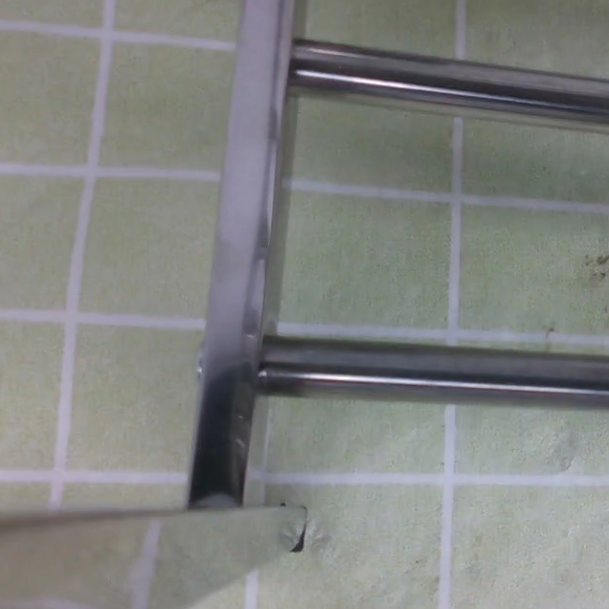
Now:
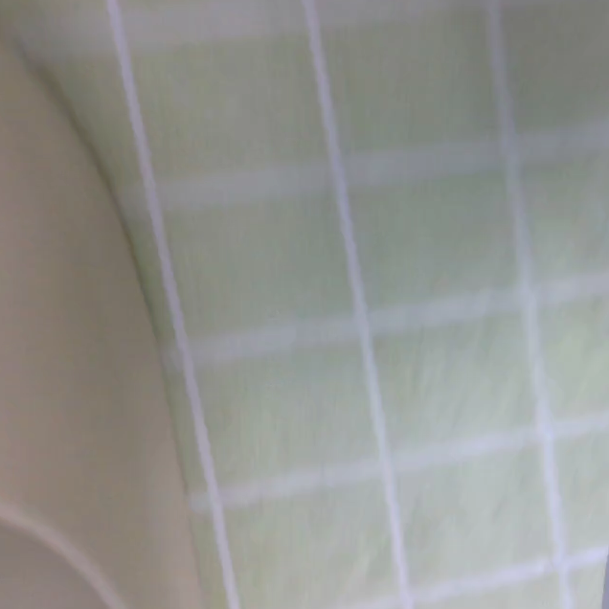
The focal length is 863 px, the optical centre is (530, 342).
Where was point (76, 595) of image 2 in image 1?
out of view
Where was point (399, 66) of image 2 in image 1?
out of view
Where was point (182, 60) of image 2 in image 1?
out of view
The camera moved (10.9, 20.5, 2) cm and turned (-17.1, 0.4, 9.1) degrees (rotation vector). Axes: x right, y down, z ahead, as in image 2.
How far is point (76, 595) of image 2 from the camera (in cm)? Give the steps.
Match in image 1: out of view, so can't triangulate
Depth by eye ≈ 22.1 cm
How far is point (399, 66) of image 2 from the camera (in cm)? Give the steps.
Match in image 1: out of view, so can't triangulate
Depth by eye ≈ 23.4 cm
